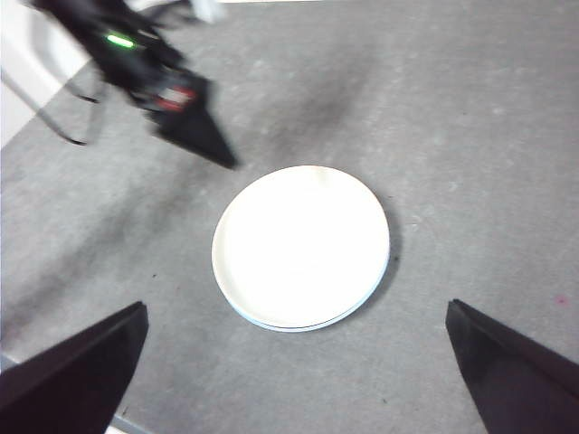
the white plate seen at (300, 247) observed depth - 48 cm
the spot at (303, 158) z-depth - 58 cm
distance from camera to the spot at (434, 220) - 47 cm
the spot at (105, 376) vs the spot at (287, 253) nearer - The spot at (105, 376)
